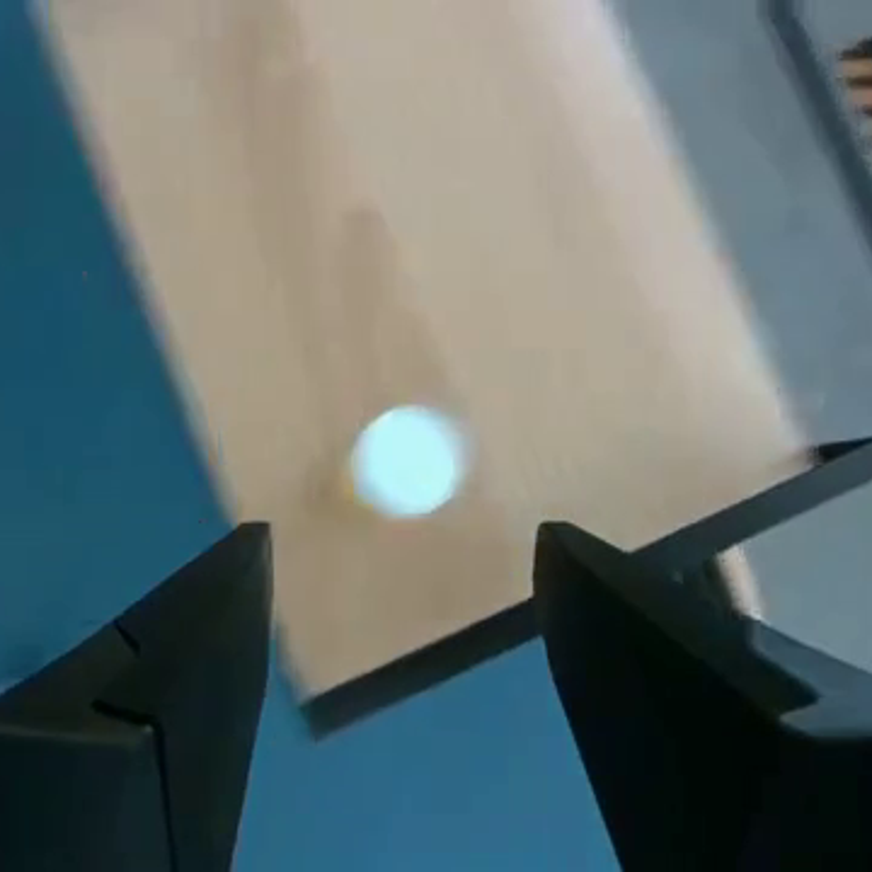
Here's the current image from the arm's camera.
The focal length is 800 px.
> Edge to edge, how wide is the white cap at column 405, row 461? Give it in cm. Leave out the unit.
3
